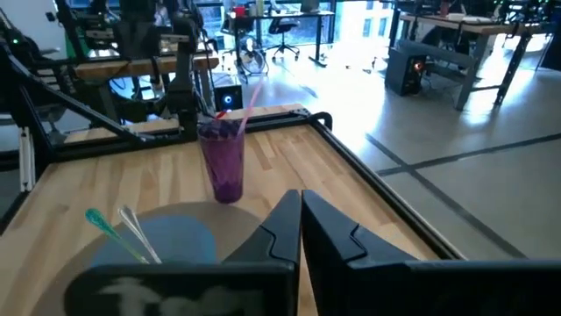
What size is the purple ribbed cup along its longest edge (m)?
0.169 m
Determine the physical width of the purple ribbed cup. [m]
0.073 m
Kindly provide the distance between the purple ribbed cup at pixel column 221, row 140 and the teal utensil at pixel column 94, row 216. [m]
0.227 m
